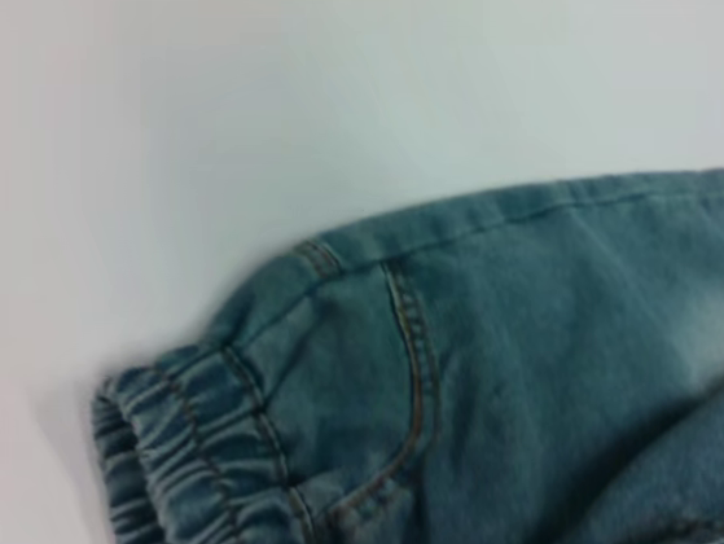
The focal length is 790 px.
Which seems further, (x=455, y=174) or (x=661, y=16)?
(x=661, y=16)

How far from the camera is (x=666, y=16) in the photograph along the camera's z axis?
51.2cm

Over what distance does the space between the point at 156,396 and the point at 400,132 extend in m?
0.175

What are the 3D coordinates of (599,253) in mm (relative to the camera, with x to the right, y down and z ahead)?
(110, -9, 369)

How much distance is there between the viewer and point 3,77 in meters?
0.281

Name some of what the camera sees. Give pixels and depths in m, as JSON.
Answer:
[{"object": "waistband", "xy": [197, 481], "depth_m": 0.237}]

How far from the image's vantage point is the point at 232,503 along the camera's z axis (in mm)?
240

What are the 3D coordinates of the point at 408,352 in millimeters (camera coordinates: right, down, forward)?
(18, 31, 297)

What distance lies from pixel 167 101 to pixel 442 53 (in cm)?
15.1

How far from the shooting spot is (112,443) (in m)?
0.239

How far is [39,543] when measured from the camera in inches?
8.84

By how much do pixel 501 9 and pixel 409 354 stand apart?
0.231 metres

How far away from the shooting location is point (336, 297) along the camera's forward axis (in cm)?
29.2

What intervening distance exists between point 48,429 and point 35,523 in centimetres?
2.7

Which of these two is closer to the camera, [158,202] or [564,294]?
[158,202]

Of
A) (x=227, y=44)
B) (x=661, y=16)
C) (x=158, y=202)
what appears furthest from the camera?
(x=661, y=16)

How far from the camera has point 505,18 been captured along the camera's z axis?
0.434 meters

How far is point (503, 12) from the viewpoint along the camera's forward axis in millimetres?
436
